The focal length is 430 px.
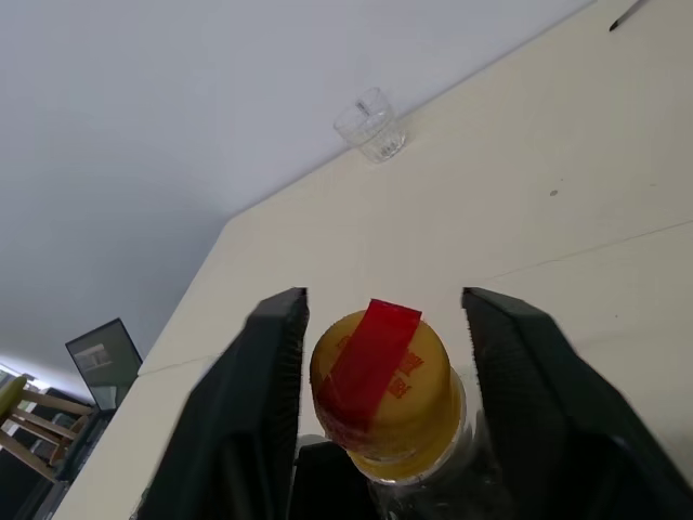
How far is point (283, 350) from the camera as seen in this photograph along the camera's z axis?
0.265 feet

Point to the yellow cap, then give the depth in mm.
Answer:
(381,393), 76 mm

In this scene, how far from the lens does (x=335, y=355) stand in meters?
0.080

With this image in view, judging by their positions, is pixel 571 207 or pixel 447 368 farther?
pixel 571 207

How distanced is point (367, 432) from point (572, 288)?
0.232 m

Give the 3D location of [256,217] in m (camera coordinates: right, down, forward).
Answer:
(-0.156, -0.079, 0.791)

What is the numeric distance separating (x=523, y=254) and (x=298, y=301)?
25.1 centimetres

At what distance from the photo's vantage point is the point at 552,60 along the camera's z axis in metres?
0.442

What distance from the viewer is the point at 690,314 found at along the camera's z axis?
20.9cm

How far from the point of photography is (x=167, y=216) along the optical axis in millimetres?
898

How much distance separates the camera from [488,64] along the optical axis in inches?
20.99

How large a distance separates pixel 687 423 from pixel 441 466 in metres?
0.162

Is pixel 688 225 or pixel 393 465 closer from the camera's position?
pixel 393 465

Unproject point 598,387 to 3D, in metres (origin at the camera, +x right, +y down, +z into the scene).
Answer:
(0.041, 0.020, 0.067)

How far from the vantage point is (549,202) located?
319 mm

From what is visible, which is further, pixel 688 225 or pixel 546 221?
pixel 546 221

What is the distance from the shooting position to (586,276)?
26.0 cm

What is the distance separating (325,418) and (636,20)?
0.482m
